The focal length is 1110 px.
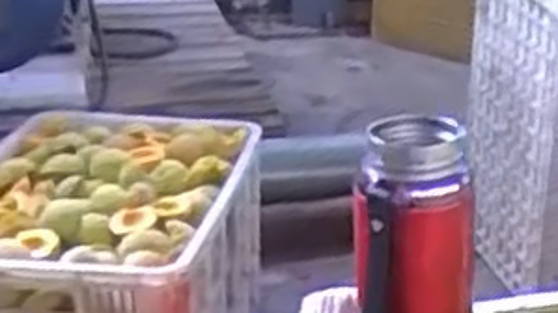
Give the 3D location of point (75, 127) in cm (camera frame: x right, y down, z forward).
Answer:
(-27.5, -3.9, 156.9)

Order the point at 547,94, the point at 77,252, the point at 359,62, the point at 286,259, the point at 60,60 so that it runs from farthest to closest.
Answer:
the point at 359,62, the point at 60,60, the point at 286,259, the point at 547,94, the point at 77,252

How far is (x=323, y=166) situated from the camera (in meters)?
1.906

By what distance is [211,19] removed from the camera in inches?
104.80

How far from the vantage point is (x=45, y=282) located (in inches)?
49.16

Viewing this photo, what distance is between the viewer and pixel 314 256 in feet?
5.900

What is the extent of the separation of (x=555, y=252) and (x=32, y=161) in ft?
2.390

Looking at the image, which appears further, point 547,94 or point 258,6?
point 258,6

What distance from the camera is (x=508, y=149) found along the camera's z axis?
156.9 centimetres

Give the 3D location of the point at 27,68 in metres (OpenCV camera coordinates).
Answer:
(-0.438, -0.155, 2.032)

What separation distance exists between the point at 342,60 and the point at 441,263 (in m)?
1.968

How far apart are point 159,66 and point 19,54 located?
46.3cm

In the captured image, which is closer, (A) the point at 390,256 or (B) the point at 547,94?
(A) the point at 390,256

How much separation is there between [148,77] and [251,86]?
13.89 inches

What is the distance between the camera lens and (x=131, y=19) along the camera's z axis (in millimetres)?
2702

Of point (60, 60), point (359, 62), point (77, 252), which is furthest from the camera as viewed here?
point (359, 62)

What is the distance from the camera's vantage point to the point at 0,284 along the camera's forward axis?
127.0 centimetres

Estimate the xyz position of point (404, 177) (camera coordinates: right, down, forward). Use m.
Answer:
(0.074, 0.013, 0.657)

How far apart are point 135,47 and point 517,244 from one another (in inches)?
48.03

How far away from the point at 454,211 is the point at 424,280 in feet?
0.166

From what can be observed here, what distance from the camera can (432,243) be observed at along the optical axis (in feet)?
2.248

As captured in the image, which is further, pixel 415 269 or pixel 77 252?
pixel 77 252

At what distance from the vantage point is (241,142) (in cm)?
146.6
